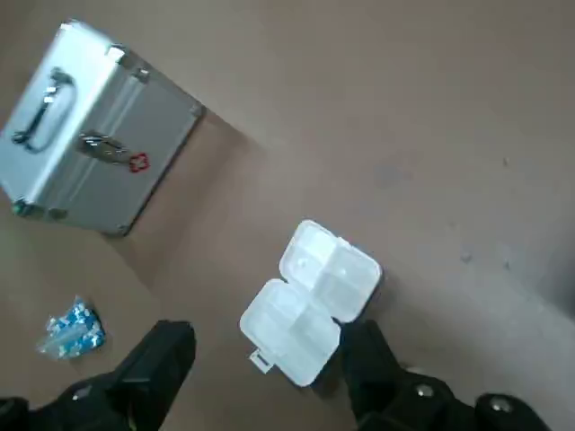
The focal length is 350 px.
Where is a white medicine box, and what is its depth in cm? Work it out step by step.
Pixel: (332, 278)
Edges: (264, 372), (347, 241)
Span in pixels = √((347 - 264)² + (372 - 241)²) = 155 px
Real span ≈ 16.3 cm
Depth = focal length · real span / span in pixels = 350 · 16.3 / 155 = 36.8 cm
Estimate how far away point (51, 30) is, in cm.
84.0
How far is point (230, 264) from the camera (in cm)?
46.1
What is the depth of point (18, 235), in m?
0.701
